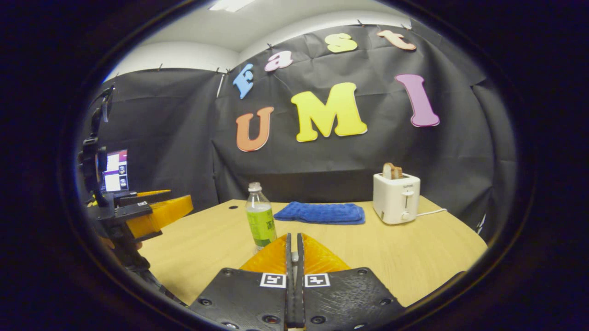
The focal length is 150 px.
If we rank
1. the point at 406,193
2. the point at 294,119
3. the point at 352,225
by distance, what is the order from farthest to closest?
the point at 294,119, the point at 352,225, the point at 406,193

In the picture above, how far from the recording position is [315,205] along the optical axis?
24.64 inches

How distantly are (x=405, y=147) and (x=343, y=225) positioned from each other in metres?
0.431

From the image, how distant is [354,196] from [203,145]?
1142 millimetres

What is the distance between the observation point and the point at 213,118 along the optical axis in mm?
1102

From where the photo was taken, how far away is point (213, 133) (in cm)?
105.9

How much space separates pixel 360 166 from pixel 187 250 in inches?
28.84

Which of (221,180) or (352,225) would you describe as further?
(221,180)

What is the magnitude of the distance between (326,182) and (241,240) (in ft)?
1.506

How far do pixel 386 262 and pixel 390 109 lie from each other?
626 millimetres

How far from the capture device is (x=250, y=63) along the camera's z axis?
0.972 metres

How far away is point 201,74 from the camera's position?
3.230 feet

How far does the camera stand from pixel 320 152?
0.680 metres

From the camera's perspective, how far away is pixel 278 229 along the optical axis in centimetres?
47.5

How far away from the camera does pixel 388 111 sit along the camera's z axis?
50.2 cm

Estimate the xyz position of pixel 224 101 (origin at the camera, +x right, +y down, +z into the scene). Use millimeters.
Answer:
(-636, -675, 1075)

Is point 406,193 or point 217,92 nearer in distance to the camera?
point 406,193

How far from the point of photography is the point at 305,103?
715mm

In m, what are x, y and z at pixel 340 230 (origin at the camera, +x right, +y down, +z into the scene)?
(0.140, 0.219, 0.415)

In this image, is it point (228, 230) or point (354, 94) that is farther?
point (354, 94)

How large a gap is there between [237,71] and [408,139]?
1510 mm

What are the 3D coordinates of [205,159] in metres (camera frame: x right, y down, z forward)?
(-0.719, -0.082, 1.015)

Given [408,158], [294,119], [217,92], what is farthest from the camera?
[217,92]
